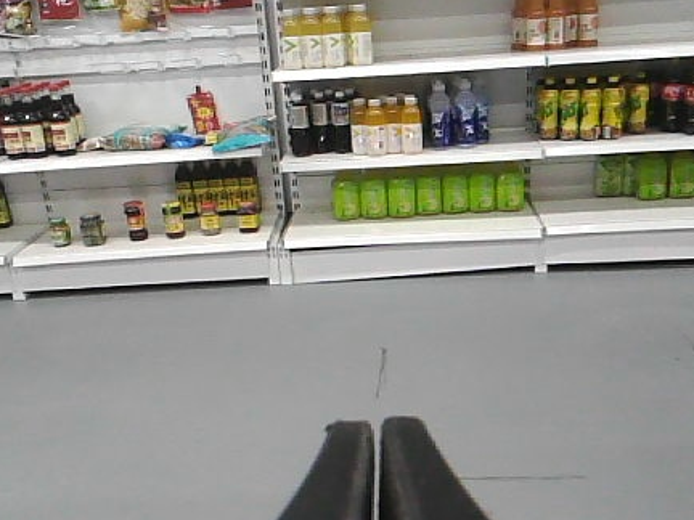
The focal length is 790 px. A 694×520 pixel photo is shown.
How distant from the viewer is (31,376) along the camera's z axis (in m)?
2.280

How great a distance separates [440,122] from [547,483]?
1.410 metres

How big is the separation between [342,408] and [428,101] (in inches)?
48.10

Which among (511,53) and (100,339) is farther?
(511,53)

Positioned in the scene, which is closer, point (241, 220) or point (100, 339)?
point (100, 339)

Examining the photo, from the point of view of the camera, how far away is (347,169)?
270.6 cm

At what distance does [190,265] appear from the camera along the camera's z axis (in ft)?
9.075

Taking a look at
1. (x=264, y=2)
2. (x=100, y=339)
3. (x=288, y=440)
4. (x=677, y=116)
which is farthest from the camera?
(x=264, y=2)

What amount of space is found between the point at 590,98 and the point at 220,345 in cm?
143.4

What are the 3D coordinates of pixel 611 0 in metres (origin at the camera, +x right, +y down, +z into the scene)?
(0.906, -0.890, 2.733)

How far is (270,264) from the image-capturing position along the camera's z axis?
2753 mm

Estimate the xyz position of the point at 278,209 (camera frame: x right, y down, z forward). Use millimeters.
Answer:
(-260, -193, 3029)

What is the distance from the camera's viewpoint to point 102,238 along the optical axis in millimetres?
2852

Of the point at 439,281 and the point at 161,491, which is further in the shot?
the point at 439,281

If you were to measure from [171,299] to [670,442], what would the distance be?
1680mm

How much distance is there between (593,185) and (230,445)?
173.3 cm

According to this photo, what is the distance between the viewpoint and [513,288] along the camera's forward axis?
8.532 feet

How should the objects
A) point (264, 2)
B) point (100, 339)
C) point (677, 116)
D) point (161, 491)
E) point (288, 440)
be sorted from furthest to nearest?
point (264, 2)
point (677, 116)
point (100, 339)
point (288, 440)
point (161, 491)

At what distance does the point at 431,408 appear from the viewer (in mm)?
1943

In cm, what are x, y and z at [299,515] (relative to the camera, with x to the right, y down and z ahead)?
(-0.5, 2.9, 8.9)

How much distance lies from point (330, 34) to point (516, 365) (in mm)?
1205

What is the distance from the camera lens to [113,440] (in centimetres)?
191.8

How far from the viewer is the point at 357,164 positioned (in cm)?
268.0
